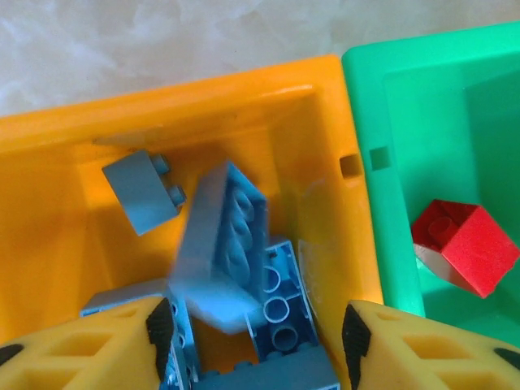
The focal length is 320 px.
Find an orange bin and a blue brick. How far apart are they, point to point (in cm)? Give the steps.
Orange bin: pixel (304, 172), depth ≈ 12.8 cm
Blue brick: pixel (150, 203), depth ≈ 13.4 cm
Offset in the image plane ≈ 6.5 cm
Depth offset = 13.4 − 12.8 = 0.6 cm
Total distance = √(offset in the image plane² + depth offset²) = √(6.5² + 0.6²) = 6.5 cm
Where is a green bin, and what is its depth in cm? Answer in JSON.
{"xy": [435, 97], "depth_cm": 18.2}
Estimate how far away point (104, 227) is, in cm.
16.2
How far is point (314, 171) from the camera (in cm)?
11.6
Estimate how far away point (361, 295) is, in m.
0.105
